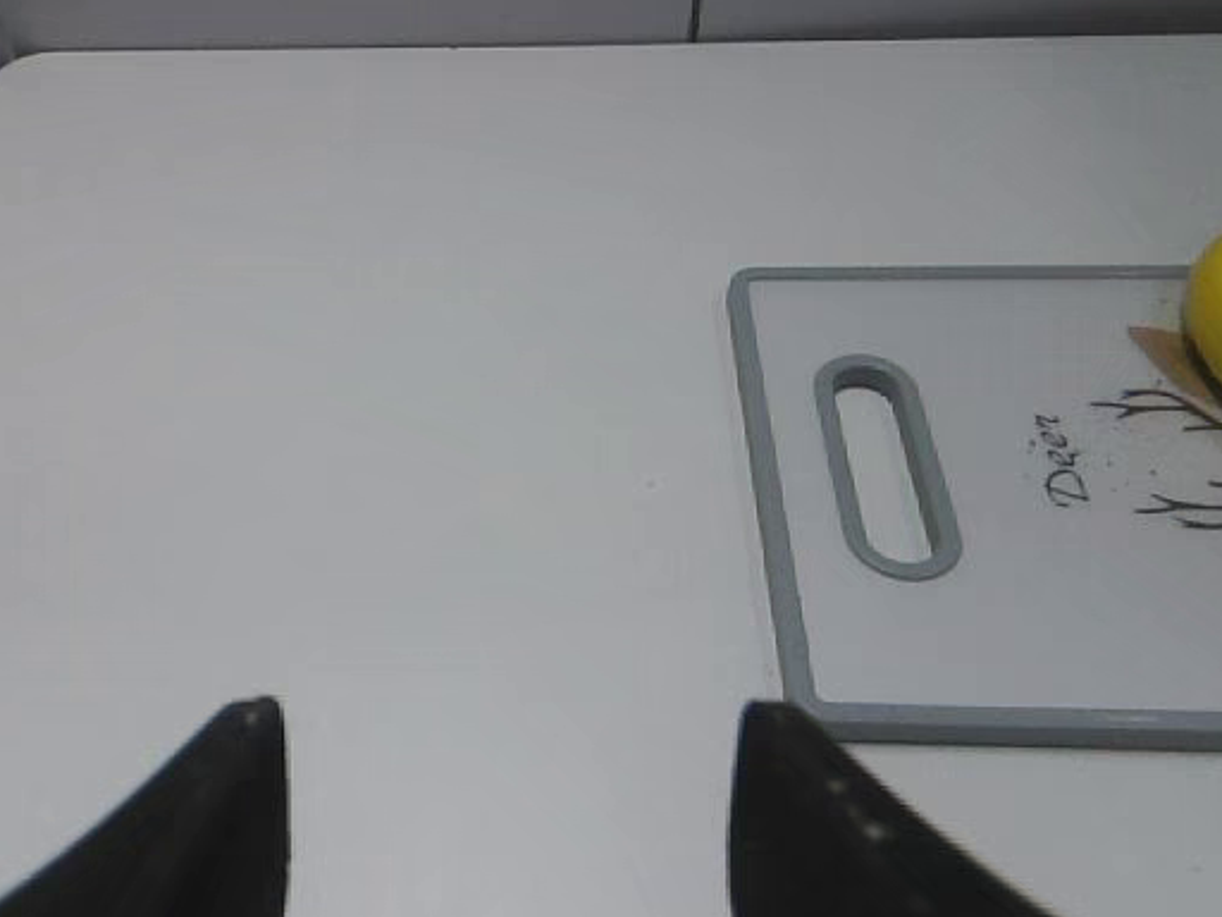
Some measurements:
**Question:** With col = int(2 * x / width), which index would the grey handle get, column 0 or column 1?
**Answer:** column 1

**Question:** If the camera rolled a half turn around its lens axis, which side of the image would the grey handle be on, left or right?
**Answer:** left

